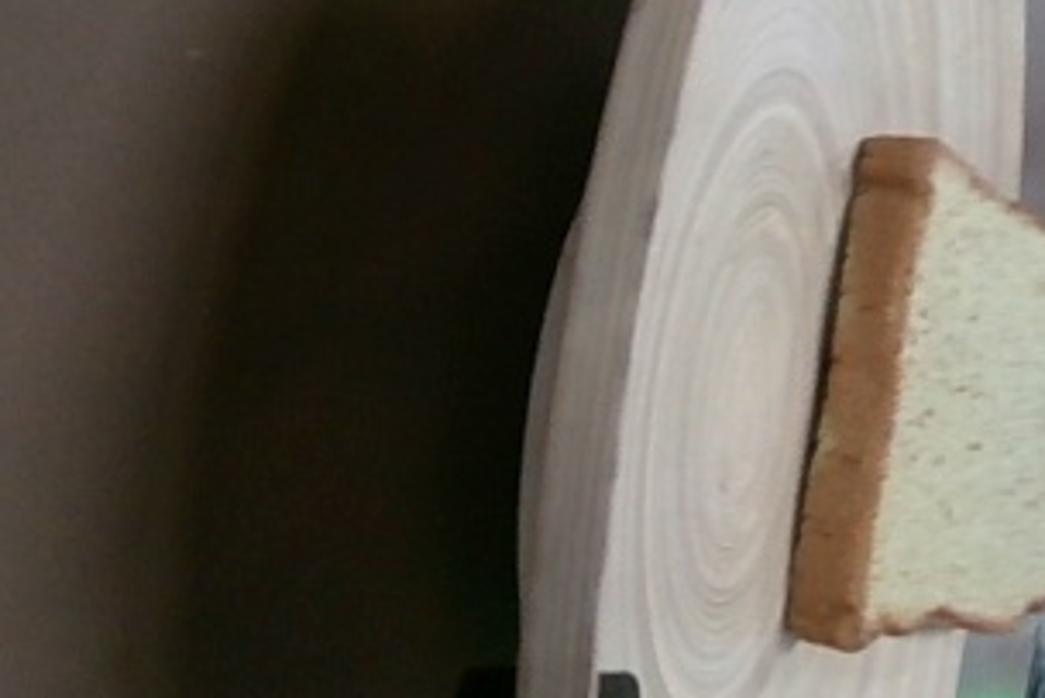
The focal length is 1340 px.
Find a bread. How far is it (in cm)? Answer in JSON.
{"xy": [957, 462], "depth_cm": 32.6}
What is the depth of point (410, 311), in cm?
19.2
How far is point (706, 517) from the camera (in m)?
0.242
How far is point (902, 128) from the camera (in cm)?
31.2
